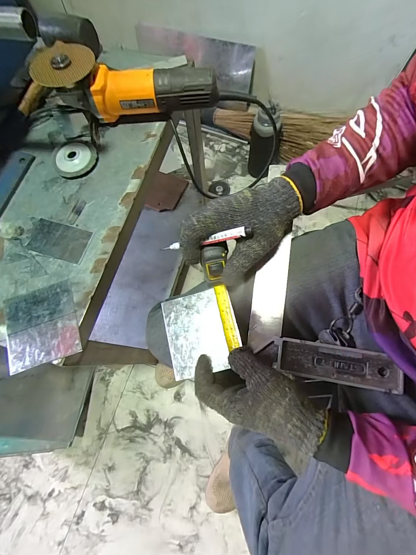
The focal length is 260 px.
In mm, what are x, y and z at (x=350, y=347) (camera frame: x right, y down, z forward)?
(181, 89, 327)

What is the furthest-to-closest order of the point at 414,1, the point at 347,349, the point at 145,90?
the point at 414,1 → the point at 145,90 → the point at 347,349

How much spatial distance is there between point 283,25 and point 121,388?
1331mm

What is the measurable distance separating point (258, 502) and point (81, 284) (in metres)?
0.453

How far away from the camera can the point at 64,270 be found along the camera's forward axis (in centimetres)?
39.2

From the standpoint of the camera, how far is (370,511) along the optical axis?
11.81 inches

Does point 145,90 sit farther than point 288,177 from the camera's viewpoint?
Yes

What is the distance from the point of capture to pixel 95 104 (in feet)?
1.404

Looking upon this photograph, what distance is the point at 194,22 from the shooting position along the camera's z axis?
43.11 inches

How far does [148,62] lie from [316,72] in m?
0.803

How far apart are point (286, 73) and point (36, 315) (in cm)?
120.5

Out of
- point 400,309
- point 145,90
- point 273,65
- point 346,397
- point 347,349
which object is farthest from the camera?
point 273,65

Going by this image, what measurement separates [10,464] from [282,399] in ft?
3.064

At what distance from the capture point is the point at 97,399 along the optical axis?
2.727 feet

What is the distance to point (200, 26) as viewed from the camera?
112.5 cm

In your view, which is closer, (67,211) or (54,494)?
(67,211)

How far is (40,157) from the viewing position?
1.491ft

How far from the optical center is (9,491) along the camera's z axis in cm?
74.9

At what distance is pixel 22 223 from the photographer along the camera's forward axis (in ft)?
1.378

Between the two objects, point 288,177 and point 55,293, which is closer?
point 288,177

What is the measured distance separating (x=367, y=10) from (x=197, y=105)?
2.813ft

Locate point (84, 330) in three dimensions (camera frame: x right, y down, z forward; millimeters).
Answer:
(-177, 76, 371)

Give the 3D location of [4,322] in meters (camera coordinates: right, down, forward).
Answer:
(-0.289, 0.064, 0.369)
